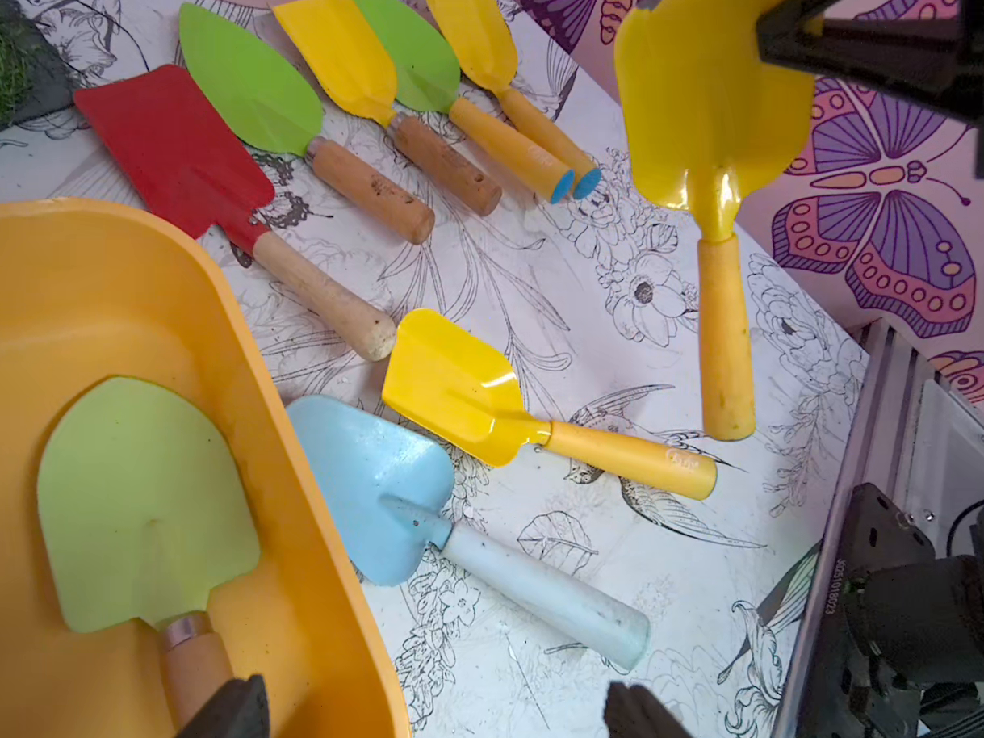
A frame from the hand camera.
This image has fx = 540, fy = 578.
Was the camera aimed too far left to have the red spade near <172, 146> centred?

no

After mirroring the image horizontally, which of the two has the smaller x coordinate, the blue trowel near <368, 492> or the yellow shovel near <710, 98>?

the yellow shovel

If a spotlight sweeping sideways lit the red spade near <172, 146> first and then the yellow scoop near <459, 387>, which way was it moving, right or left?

right

